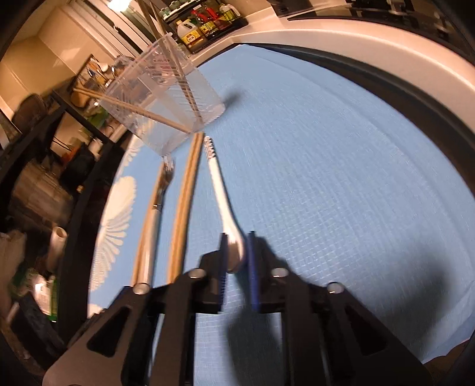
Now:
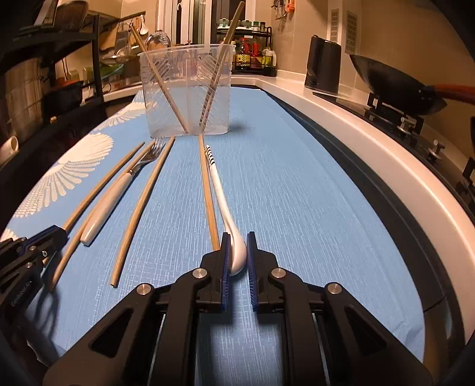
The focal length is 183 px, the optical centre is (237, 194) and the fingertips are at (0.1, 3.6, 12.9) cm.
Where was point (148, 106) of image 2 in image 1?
[140, 135]
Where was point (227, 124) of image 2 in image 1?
[221, 102]
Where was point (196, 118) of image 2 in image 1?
[188, 115]
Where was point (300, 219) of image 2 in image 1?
[331, 181]
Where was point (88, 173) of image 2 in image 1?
[128, 223]
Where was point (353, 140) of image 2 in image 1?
[357, 48]
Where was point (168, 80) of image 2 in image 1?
[141, 102]
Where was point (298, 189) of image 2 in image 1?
[317, 140]
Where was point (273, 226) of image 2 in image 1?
[302, 204]
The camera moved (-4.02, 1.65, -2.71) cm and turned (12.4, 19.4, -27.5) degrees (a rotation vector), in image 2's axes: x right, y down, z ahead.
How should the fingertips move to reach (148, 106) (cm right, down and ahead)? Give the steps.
Same point in image 1: (140, 135)
Lens distortion: too large to triangulate
Depth ≈ 25.6 cm
Right of the camera ≈ -14.9 cm
Down from the camera ≈ -14.9 cm
Offset = (right, down, depth) - fingertips = (-14.9, -14.9, 25.6) - (0.1, 3.6, 12.9) = (-15.0, -18.5, 12.7) cm
Between the fingers? no
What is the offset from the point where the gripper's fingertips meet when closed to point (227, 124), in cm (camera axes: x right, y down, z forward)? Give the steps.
Same point in image 1: (221, 102)
Lens distortion: too large to triangulate
Depth ≈ 29.5 cm
Right of the camera ≈ -1.7 cm
Down from the camera ≈ -11.9 cm
Offset = (right, down, depth) - fingertips = (-1.7, -11.9, 29.5) - (0.1, 3.6, 12.9) = (-1.8, -15.5, 16.6) cm
Between the fingers? no
